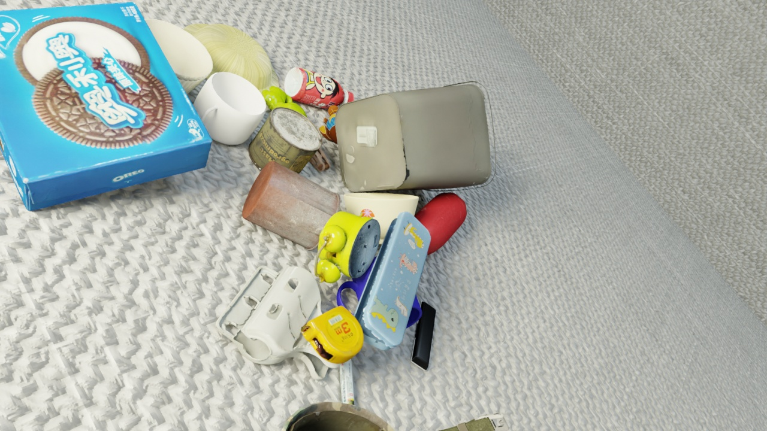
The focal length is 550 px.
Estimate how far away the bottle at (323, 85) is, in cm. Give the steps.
Endpoints: (284, 78), (353, 100)
Real size ≈ 13.6 cm
Size in pixels = sqrt((353 - 284)^2 + (100 - 78)^2) = 72 px
Distance = focal length * real size / size in pixels = 550 * 13.6 / 72 = 103.9 cm
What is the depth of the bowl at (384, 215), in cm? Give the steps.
Endpoints: (343, 201), (418, 201)
Real size ≈ 11.9 cm
Size in pixels = 418 - 343 = 75 px
Distance = focal length * real size / size in pixels = 550 * 11.9 / 75 = 87.3 cm
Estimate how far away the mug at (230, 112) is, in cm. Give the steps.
Endpoints: (248, 80), (211, 138)
Real size ≈ 10.0 cm
Size in pixels = sqrt((248 - 211)^2 + (138 - 80)^2) = 69 px
Distance = focal length * real size / size in pixels = 550 * 10.0 / 69 = 79.7 cm
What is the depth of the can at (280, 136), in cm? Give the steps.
Endpoints: (295, 111), (259, 168)
Real size ≈ 10.4 cm
Size in pixels = sqrt((295 - 259)^2 + (168 - 111)^2) = 67 px
Distance = focal length * real size / size in pixels = 550 * 10.4 / 67 = 85.4 cm
